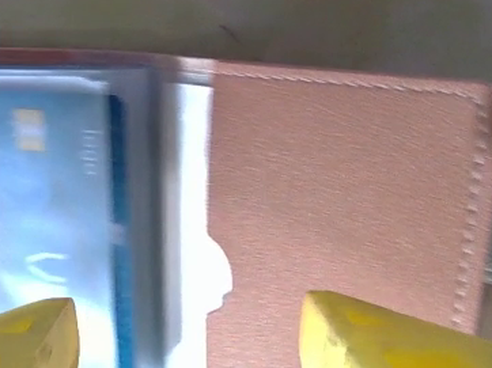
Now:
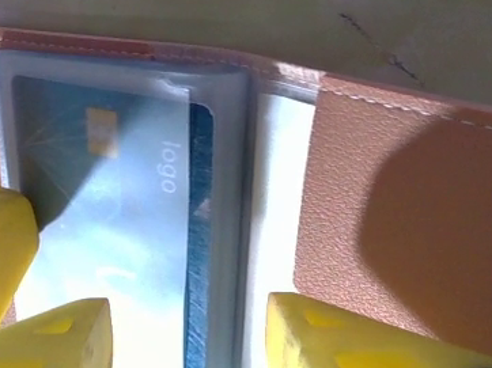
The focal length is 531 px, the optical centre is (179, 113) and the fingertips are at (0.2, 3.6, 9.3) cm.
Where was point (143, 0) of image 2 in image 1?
[60, 11]
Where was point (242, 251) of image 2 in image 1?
[156, 216]
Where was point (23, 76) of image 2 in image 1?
out of view
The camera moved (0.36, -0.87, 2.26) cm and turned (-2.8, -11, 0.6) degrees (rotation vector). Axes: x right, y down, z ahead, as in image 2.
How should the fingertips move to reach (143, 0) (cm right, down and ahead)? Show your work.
In image 1: (60, 11)
Lens distortion: small
Corrected for the turn = (60, 11) rotated by (2.8, 11, -0.6) degrees = (162, -13)
Parallax in x = 162 - 143 = 19 px
Pixels from centre = 162 - 179 = -17 px
Depth = (focal length * move right - pixels from centre * move ahead) / parallax = (531 * 0.36 - (-17) * 2.26) / 19 = (191.16 - (-38.42)) / 19 = 229.58 / 19 = 12.1 cm
Right of the camera = (x - centre x) * depth / focal length = (143 - 179) * 12.1 / 531 = -0.8 cm
Down from the camera = (y - centre y) * depth / focal length = (0 - 113) * 12.1 / 531 = -2.6 cm
From the fingertips = (right, down, depth) - fingertips = (-0.8, -2.6, 12.1) - (0.2, 3.6, 9.3) = (-1.0, -6.2, 2.8) cm
Between the fingers? no
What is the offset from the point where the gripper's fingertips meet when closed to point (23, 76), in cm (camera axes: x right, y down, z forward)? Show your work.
In image 1: out of view, so can't triangulate
Depth ≈ 12.6 cm
Right of the camera = (x - centre x) * depth / focal length = (23 - 179) * 12.6 / 531 = -3.7 cm
Down from the camera = (y - centre y) * depth / focal length = (76 - 113) * 12.6 / 531 = -0.9 cm
From the fingertips = (right, down, depth) - fingertips = (-3.7, -0.9, 12.6) - (0.2, 3.6, 9.3) = (-3.9, -4.5, 3.3) cm
Between the fingers? no
